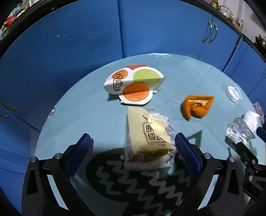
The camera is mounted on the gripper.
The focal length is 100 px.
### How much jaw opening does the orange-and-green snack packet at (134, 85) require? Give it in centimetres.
~6.0 cm

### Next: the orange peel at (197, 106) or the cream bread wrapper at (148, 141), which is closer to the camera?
the cream bread wrapper

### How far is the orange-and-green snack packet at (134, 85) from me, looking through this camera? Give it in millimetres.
~132 mm

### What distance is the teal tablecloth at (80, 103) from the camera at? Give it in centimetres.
~15.2 cm

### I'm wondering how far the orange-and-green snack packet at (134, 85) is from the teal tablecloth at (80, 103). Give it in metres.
~0.093 m

